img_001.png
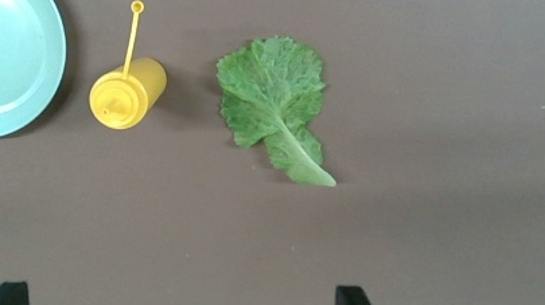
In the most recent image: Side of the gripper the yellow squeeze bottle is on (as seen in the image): left
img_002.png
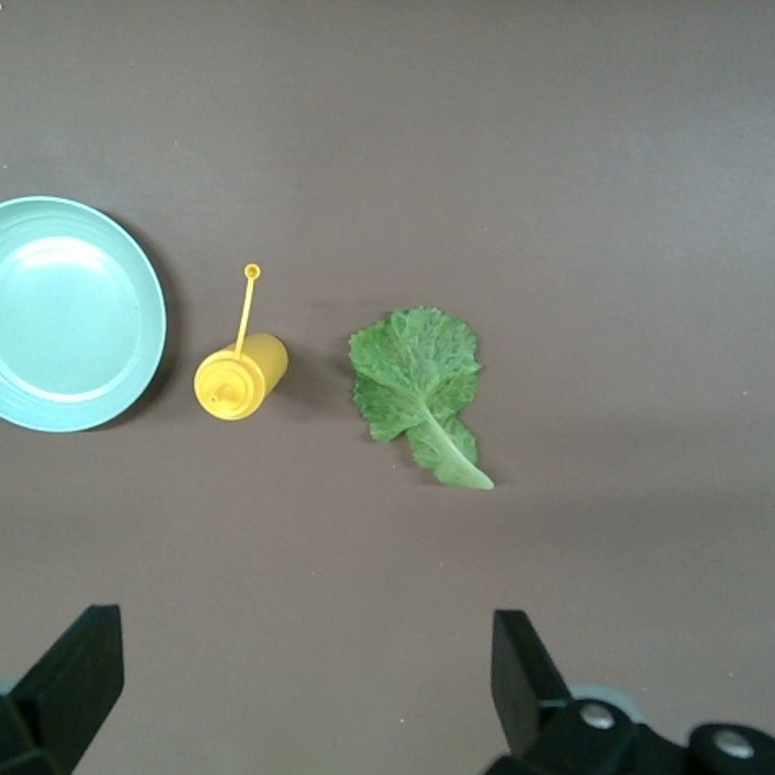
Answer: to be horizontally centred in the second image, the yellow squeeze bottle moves right.
